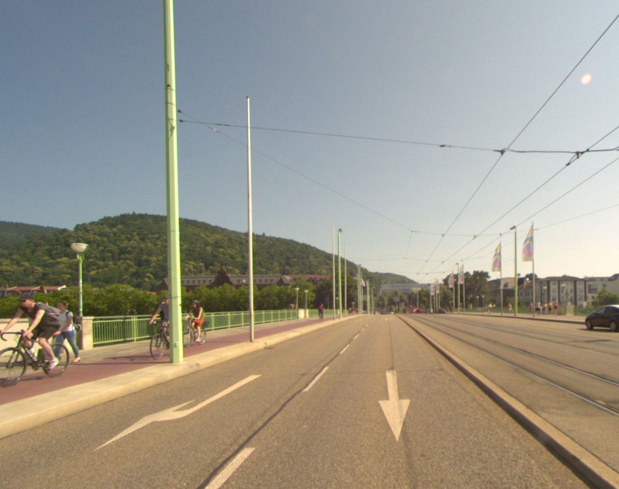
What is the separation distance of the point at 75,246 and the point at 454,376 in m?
12.7

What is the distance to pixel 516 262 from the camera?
45.1m

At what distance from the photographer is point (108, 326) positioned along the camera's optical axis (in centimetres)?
1600

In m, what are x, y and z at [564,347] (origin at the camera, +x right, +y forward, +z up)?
(8.45, 11.94, -3.31)

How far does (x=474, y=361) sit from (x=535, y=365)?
154 cm

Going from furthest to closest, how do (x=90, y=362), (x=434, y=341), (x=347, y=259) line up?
(x=347, y=259), (x=434, y=341), (x=90, y=362)

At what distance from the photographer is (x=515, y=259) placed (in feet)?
149

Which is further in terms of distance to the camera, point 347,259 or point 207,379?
point 347,259

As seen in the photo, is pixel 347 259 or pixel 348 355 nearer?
pixel 348 355

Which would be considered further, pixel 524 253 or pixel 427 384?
pixel 524 253

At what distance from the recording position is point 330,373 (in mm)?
9851

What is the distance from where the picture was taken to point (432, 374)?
872 centimetres

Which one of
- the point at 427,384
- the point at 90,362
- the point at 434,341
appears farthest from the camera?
the point at 434,341

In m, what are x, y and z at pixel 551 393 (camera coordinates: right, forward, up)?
(4.08, 6.00, -2.46)

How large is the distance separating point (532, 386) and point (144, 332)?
15767mm

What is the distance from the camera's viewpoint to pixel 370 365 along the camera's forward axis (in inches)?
426

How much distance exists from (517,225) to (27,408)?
48427 mm

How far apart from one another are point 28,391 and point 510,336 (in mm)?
16400

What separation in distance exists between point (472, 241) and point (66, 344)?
19.4 m

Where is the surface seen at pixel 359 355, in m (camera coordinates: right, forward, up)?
(1.72, 13.15, -3.69)

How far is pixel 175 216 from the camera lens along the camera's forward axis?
11.5 metres

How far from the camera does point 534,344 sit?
12.8 meters

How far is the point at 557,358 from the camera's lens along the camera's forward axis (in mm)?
9551
